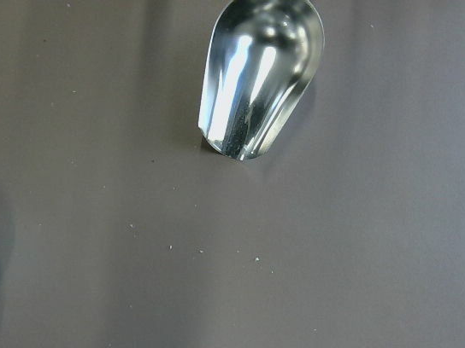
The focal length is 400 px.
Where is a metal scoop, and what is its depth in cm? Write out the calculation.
Position in the image: (267, 42)
Edge pixels: (206, 67), (306, 86)
Apparent size = √((306 − 206)² + (86 − 67)²) = 102 px
True size ≈ 8.9 cm
Distance = focal length × true size / apparent size = 400 × 8.9 / 102 = 34.9 cm
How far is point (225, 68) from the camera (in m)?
0.352
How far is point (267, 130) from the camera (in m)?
0.350
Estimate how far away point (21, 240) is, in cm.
38.0
